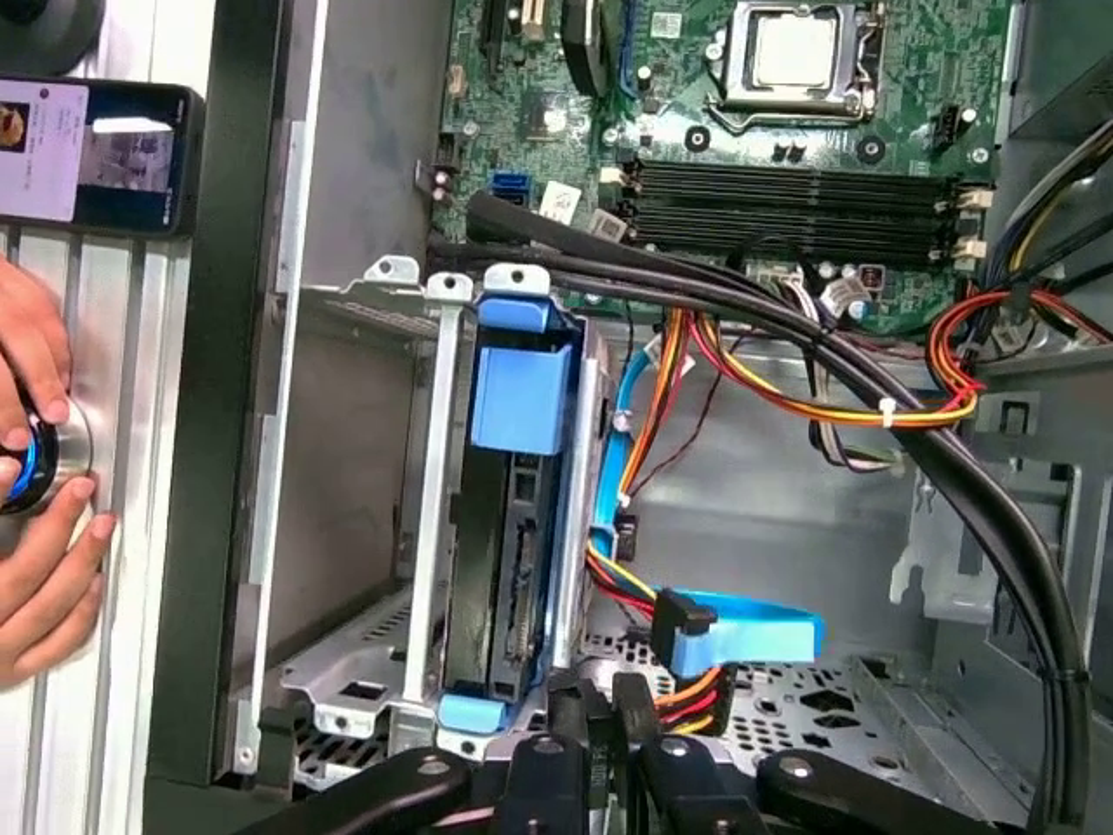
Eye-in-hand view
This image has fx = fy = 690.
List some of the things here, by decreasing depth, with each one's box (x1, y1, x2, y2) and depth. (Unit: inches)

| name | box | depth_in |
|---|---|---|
| smartphone | [0, 77, 203, 238] | 14.1 |
| green motherboard | [435, 0, 1012, 336] | 12.6 |
| blue plastic connector | [489, 170, 532, 205] | 12.3 |
| silver CPU socket | [708, 0, 885, 134] | 11.8 |
| black cable bundle | [435, 193, 1090, 832] | 7.6 |
| blue plastic connector | [654, 590, 823, 678] | 5.5 |

